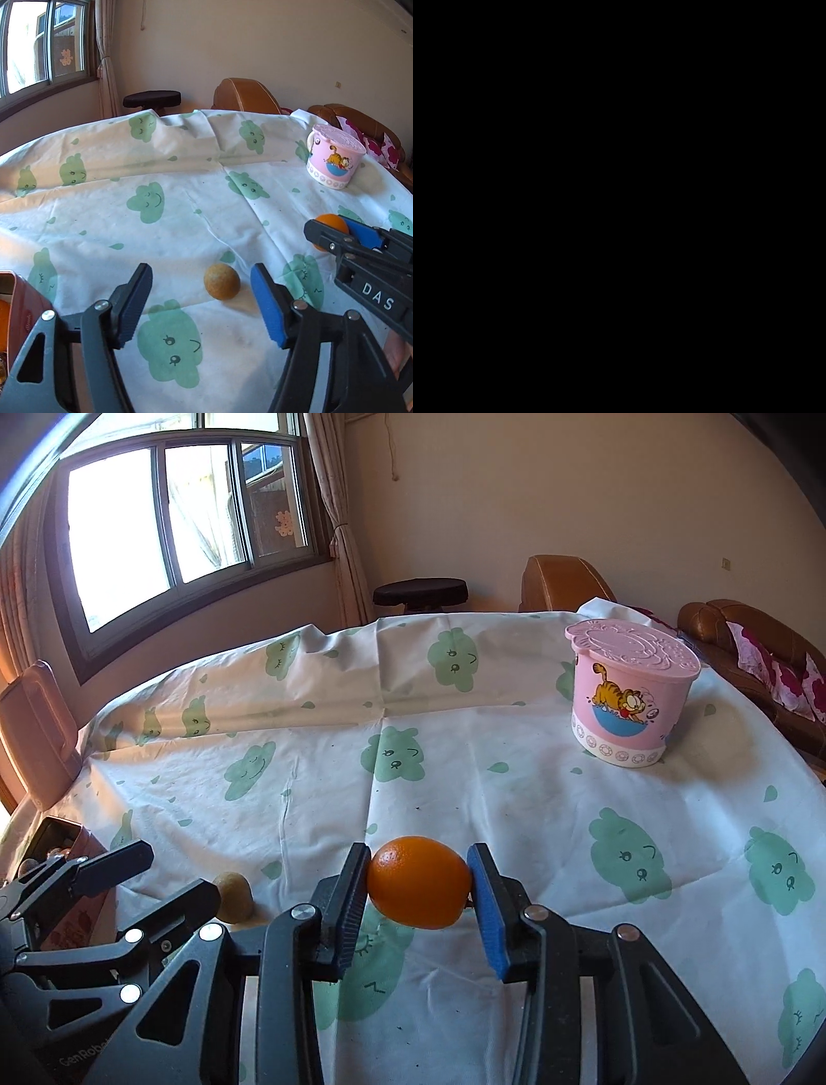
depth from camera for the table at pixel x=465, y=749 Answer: Approximately 22.5 centimetres.
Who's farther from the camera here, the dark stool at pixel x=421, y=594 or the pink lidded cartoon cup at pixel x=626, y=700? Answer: The dark stool.
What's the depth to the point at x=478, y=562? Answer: Approximately 186.0 centimetres.
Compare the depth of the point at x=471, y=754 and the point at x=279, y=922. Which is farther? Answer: The point at x=471, y=754.
